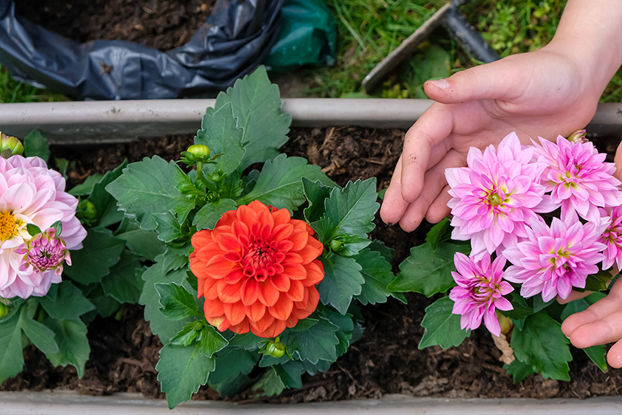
3.6 inches wide hole, the flower cluster @ (525, 233) pass or not
=> No.
Is the orange dahlia flower @ (257, 270) small enough across to fit a 4 inches opening?
=> Yes.
Work out how far the orange dahlia flower @ (257, 270) is from the flower cluster @ (525, 233). (in inches) Just the number.
=> 7.0
